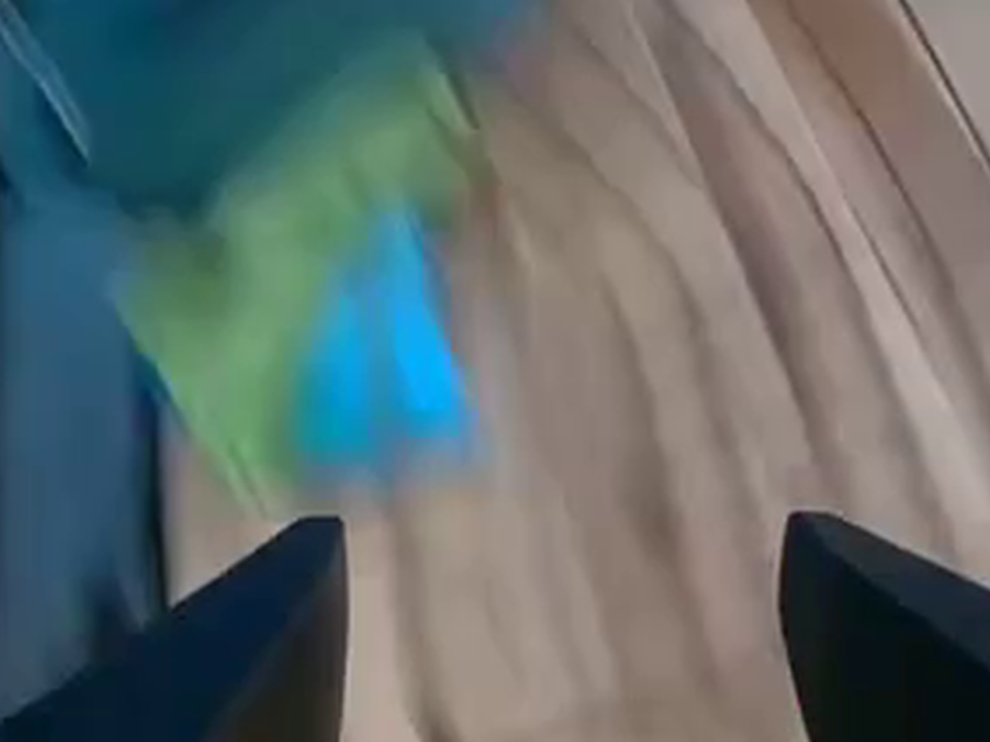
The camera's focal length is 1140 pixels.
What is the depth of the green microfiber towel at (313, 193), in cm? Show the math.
Real span ≈ 20.5 cm
Edges: (185, 426), (395, 46)
Apparent span = √((395 - 185)² + (426 - 46)²) = 434 px
Depth = focal length × real span / apparent span = 1140 × 20.5 / 434 = 53.8 cm
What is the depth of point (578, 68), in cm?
51.2
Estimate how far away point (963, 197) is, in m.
0.377
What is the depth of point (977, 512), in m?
0.339
